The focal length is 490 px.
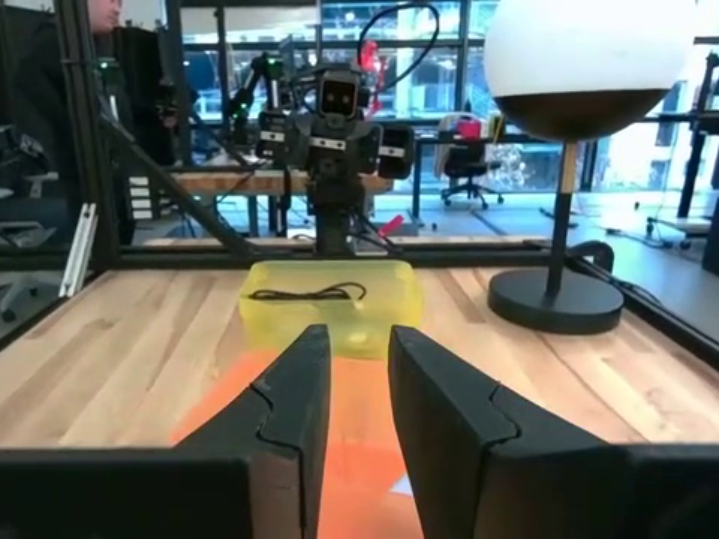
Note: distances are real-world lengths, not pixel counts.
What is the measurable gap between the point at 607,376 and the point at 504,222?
3.716 meters

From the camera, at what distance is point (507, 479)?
0.058 m

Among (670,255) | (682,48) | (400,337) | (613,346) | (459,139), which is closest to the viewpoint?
(400,337)

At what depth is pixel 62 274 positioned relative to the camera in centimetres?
71.4

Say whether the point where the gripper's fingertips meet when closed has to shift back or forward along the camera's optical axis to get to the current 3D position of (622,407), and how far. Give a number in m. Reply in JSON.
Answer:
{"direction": "forward", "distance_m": 0.320}

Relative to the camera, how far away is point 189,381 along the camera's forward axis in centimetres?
44.7

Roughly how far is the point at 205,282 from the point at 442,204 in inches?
166.18

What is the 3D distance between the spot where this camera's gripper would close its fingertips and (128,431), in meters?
0.342

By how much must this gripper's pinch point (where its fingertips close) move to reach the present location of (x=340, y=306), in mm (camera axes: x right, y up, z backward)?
(-22, -18, -384)

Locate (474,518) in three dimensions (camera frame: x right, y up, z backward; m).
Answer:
(0.015, -0.033, -0.066)

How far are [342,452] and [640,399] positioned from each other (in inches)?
10.66

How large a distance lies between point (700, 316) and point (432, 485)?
3.207 metres

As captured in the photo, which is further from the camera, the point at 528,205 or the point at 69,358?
the point at 528,205

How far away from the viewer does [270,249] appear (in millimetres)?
781

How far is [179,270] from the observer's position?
0.752 m

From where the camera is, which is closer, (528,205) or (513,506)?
(513,506)

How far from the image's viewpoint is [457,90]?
450.6 cm

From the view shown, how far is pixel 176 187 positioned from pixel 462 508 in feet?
2.380

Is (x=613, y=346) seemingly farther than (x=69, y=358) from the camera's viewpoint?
Yes

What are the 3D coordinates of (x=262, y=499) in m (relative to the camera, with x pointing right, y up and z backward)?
(-0.007, -0.017, -0.035)

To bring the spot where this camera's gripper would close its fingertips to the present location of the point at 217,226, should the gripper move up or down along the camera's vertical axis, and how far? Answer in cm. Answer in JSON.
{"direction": "up", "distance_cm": 8.4}

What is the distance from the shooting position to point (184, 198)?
0.717 meters

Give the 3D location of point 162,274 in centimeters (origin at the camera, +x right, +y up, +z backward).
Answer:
(-30.7, -0.8, -73.6)

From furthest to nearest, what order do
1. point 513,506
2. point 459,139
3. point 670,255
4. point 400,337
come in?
point 459,139 → point 670,255 → point 400,337 → point 513,506

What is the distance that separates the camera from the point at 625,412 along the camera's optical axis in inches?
16.64

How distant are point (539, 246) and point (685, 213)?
3.957 metres

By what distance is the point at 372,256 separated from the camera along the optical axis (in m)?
0.742
